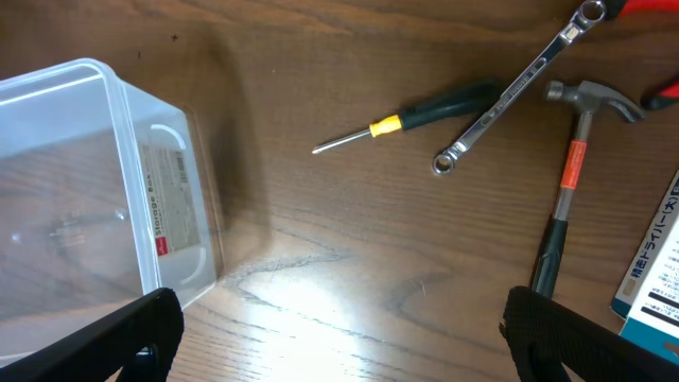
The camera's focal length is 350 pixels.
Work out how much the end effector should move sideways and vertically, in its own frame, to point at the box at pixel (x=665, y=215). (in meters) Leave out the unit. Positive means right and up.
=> [+0.23, -0.04]
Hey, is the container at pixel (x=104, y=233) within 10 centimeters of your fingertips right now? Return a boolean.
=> False
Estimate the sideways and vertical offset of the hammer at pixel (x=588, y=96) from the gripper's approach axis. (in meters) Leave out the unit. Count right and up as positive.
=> [+0.18, +0.03]
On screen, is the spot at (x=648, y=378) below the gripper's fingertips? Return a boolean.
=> True
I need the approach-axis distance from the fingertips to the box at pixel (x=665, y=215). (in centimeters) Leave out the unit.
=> 14
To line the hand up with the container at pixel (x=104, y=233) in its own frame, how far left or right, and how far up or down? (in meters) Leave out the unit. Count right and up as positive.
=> [-0.22, -0.10]
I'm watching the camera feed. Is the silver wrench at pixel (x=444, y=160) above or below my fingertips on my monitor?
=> Above
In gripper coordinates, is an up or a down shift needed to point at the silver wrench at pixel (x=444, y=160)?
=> down
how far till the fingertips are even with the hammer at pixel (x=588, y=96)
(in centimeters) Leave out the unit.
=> 18
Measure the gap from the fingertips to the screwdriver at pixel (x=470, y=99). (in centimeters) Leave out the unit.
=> 21
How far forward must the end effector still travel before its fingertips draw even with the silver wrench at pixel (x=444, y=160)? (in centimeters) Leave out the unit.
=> 18
